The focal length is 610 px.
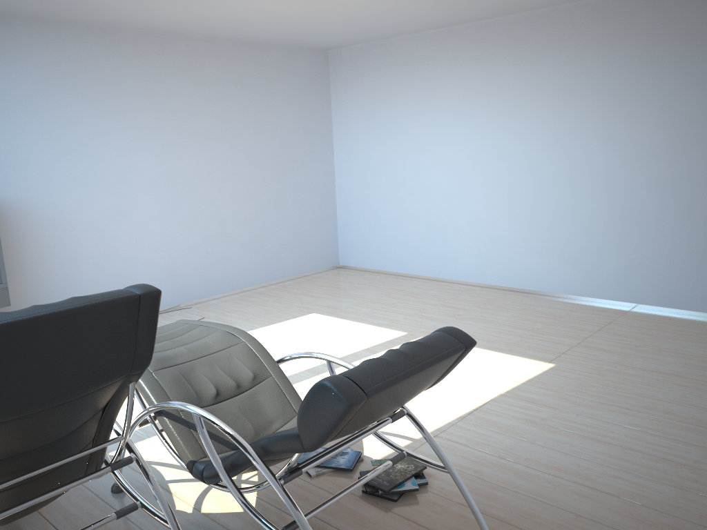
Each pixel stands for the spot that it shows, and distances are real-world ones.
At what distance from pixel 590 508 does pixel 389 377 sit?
56.7 inches

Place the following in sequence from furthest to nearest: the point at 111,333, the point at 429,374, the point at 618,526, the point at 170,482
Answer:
the point at 170,482
the point at 618,526
the point at 429,374
the point at 111,333

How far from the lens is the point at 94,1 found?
5.03 m

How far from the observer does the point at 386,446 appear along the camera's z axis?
11.4 ft

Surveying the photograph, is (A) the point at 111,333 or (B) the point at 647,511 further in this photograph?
(B) the point at 647,511

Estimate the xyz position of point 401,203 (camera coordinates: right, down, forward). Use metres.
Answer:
(0.60, -0.77, 7.72)

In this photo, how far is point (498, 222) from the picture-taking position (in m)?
6.85

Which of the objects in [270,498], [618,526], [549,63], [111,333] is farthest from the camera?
[549,63]

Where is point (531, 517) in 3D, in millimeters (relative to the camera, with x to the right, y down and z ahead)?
(803, 1138, 2754)

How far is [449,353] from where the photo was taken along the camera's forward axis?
7.42 feet

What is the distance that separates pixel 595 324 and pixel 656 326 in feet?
1.63

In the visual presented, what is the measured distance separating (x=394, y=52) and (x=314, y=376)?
4484mm

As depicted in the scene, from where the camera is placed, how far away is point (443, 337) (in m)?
2.34

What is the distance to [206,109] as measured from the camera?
6.81m

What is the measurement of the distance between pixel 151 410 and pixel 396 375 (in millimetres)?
1259

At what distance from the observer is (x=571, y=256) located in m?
6.34

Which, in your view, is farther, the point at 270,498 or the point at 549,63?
the point at 549,63

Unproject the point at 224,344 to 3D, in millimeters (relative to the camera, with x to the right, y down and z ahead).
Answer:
(-684, 420, 3254)

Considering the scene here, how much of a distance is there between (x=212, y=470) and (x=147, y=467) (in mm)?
264

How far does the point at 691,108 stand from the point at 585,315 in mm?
2054

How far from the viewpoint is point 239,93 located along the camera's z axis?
7.12 meters

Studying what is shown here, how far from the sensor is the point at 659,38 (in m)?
5.46

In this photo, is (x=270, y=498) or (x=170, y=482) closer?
(x=270, y=498)
